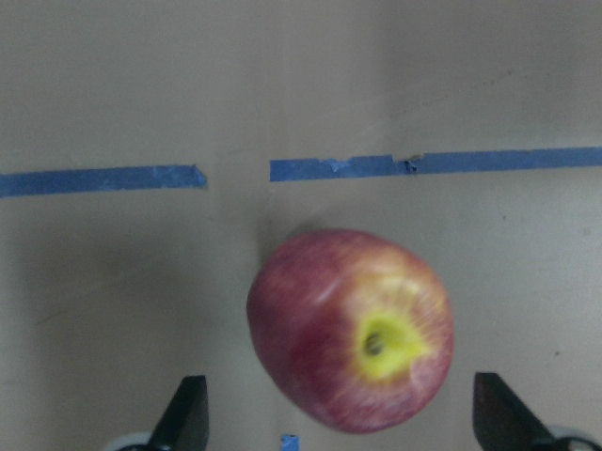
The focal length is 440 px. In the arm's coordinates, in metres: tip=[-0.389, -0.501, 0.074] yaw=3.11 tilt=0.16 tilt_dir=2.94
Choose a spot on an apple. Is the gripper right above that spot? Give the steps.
Apple: pixel (343, 356)
Spot straight below the gripper: (322, 352)
Gap right in the picture ≈ 0.009 m
Gap up in the picture ≈ -0.001 m
Picture right, in the arm's axes = (cos(yaw), sin(yaw)) = (cos(3.11), sin(3.11)) = (-1.000, 0.032)
Picture up, in the arm's axes = (-sin(yaw), cos(yaw)) = (-0.032, -1.000)
Move = gap right × picture right + gap up × picture up = 0.009 × (-1.000, 0.032) + (-0.001) × (-0.032, -1.000) = (-0.009, 0.001) m
New position = tip + move = (-0.389, -0.501) + (-0.009, 0.001) = (-0.398, -0.500) m
Distance to move = √((-0.009)² + 0.001²) = 0.009 m
Lined up (within 0.02 m)? 0.009 < 0.02, so yes
